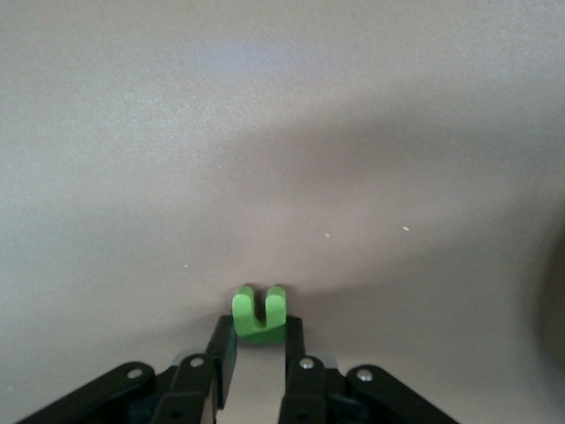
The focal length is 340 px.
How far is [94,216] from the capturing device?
15.7cm

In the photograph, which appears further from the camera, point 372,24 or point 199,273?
point 199,273

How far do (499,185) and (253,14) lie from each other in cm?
12.0

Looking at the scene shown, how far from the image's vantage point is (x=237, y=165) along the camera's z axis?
146 mm

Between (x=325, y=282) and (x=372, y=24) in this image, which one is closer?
(x=372, y=24)

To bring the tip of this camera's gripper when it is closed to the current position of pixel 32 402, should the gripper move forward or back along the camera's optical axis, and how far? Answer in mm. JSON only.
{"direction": "forward", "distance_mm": 20}

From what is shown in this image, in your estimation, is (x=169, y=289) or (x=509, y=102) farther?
(x=169, y=289)

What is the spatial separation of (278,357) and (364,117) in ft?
0.386

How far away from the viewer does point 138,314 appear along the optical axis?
16.6 cm

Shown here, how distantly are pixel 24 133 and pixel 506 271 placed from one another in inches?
8.69

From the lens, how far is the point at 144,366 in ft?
0.375

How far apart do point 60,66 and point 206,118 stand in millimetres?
65

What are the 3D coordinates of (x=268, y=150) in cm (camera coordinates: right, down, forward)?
(-0.7, -2.6, 14.4)

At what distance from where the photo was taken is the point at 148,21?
0.136 metres

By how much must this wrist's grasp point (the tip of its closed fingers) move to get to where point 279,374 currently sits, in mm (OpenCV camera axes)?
(8, 20, 4)

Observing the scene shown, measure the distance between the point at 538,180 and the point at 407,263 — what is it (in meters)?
0.062

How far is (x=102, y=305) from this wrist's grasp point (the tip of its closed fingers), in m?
0.080

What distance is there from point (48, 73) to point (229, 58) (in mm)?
79

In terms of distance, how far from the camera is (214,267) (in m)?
0.157

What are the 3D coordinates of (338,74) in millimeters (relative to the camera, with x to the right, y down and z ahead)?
(21, -55, 135)

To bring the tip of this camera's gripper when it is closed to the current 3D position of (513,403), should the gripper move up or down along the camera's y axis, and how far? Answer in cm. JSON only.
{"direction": "down", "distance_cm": 3.1}

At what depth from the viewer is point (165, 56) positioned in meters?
0.138

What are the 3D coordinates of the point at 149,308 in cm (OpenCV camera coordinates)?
(-6.6, 4.6, 16.5)

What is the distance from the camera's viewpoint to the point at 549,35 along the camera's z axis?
126 mm

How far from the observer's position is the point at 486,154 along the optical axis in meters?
0.137
